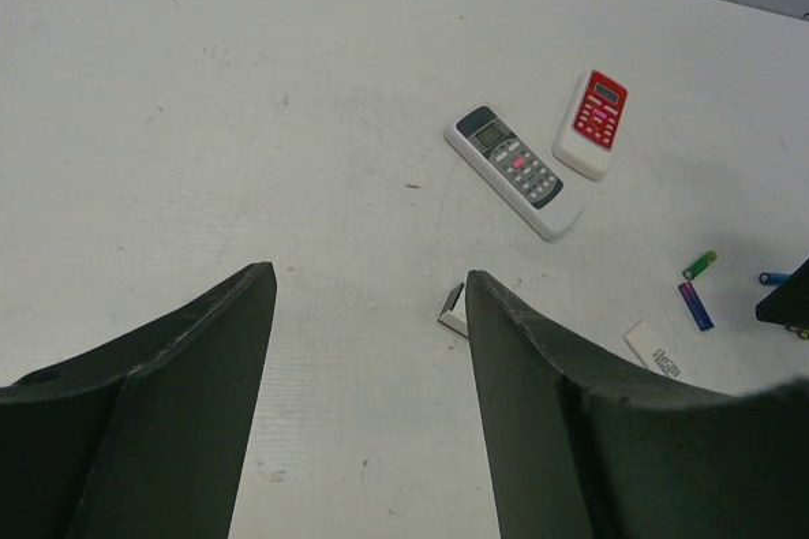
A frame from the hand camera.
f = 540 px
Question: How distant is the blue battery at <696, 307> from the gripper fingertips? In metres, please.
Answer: approximately 0.415 metres

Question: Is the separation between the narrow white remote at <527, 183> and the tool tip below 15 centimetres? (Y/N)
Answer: N

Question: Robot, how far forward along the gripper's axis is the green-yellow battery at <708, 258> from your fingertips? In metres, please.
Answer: approximately 0.200 metres

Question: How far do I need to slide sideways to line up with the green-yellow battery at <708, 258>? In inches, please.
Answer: right: 11.6 inches

